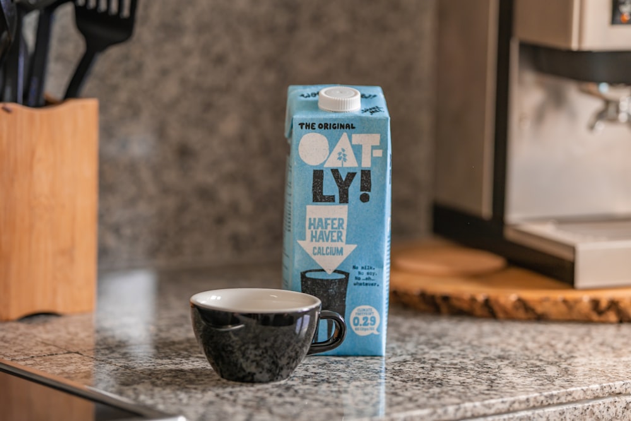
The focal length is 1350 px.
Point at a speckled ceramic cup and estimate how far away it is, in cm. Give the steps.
Pixel: (260, 331)
Edges: (193, 329), (344, 333)
Span in the image = √((344 - 193)² + (333 - 329)²) = 151 px
Physical span ≈ 12.2 cm
Distance = focal length · physical span / span in the image = 1350 · 12.2 / 151 = 109.1 cm
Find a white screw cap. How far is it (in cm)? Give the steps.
Pixel: (339, 99)
Edges: (317, 98), (361, 100)
Span in the image = √((361 - 317)² + (100 - 98)²) = 44 px
Physical span ≈ 3.7 cm
Distance = focal length · physical span / span in the image = 1350 · 3.7 / 44 = 113.5 cm
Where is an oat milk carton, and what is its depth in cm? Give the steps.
Pixel: (339, 208)
Edges: (330, 85), (351, 354)
Span in the image = √((351 - 330)² + (354 - 85)²) = 270 px
Physical span ≈ 23.2 cm
Distance = focal length · physical span / span in the image = 1350 · 23.2 / 270 = 116.0 cm
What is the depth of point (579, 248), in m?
1.38
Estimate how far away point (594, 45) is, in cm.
138.1
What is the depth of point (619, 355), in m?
1.23
